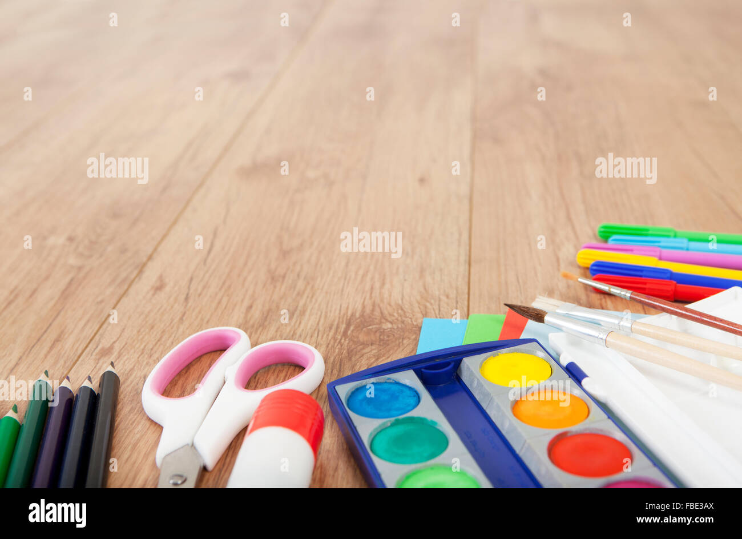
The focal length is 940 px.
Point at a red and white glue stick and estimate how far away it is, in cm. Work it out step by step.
Position in the image: (279, 442)
Endpoints: (253, 487), (308, 395)
Span in pixels = sqrt((308 - 253)^2 + (487 - 395)^2) = 107 px
Real span: about 3.6 cm
Distance from the camera = focal length * real span / span in pixels = 940 * 3.6 / 107 = 31.6 cm
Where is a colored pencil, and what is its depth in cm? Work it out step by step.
Position in the image: (103, 430)
Endpoints: (94, 487), (112, 361)
Span in pixels = sqrt((112 - 94)^2 + (487 - 361)^2) = 127 px
Real span: about 4.7 cm
Distance from the camera = focal length * real span / span in pixels = 940 * 4.7 / 127 = 34.8 cm
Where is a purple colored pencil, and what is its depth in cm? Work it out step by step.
Position in the image: (53, 437)
Endpoints: (41, 487), (68, 376)
Span in pixels = sqrt((68 - 41)^2 + (487 - 376)^2) = 114 px
Real span: about 4.1 cm
Distance from the camera = focal length * real span / span in pixels = 940 * 4.1 / 114 = 33.8 cm
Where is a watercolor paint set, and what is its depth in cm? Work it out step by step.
Position in the image: (484, 422)
Endpoints: (330, 404), (672, 481)
Span in pixels = sqrt((672 - 330)^2 + (481 - 404)^2) = 351 px
Real span: about 12.4 cm
Distance from the camera = focal length * real span / span in pixels = 940 * 12.4 / 351 = 33.2 cm
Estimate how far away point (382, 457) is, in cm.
32.4
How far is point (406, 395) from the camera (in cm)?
34.9
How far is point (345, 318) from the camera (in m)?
0.42
